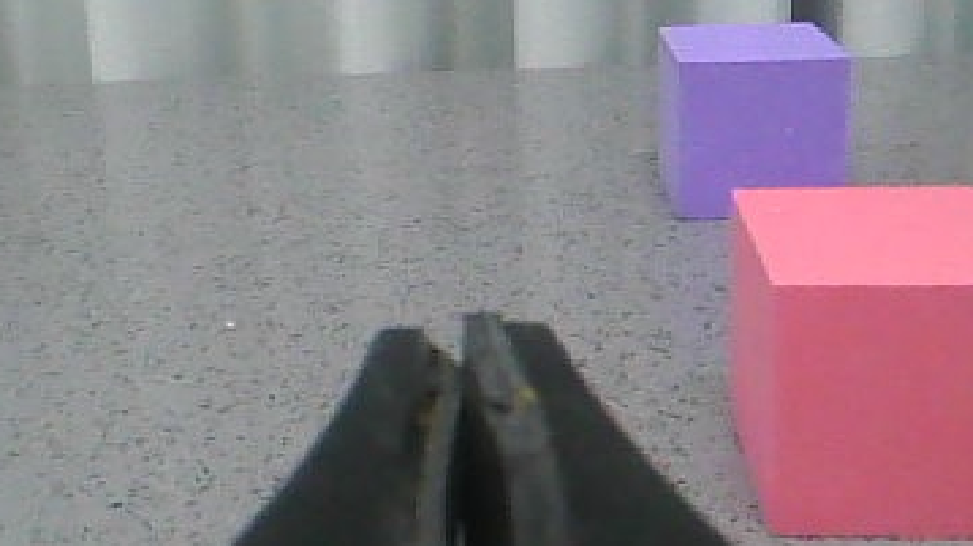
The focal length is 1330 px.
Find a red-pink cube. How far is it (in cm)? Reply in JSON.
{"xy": [898, 319], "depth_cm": 28.2}
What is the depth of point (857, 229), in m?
0.310
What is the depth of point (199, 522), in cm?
31.0
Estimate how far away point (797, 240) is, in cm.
30.5
